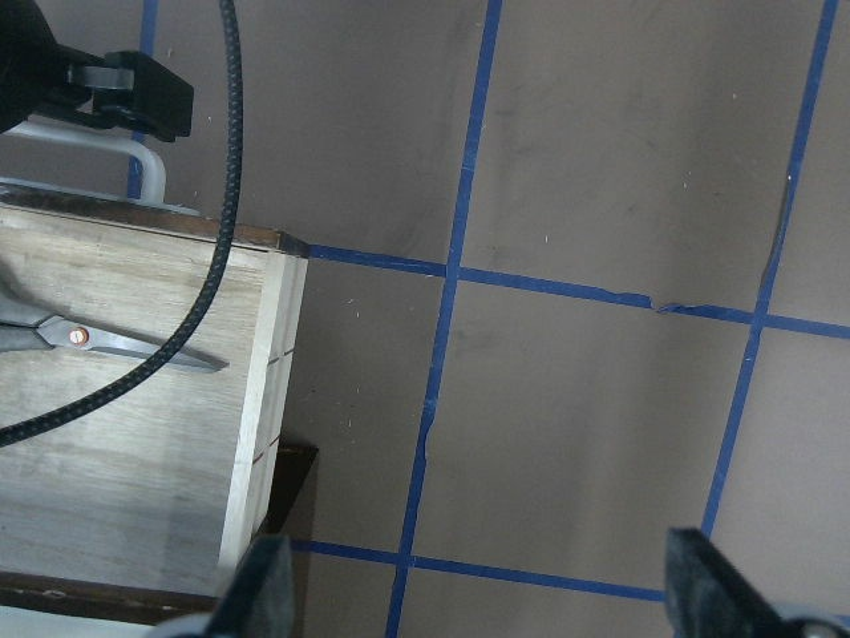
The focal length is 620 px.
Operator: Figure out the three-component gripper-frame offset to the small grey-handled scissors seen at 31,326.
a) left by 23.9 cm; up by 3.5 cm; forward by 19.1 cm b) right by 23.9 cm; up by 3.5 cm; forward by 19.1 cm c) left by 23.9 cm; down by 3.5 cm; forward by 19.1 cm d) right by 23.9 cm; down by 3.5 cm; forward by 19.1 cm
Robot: a
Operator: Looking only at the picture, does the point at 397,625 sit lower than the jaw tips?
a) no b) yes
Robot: b
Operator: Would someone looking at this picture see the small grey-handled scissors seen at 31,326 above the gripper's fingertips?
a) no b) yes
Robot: b
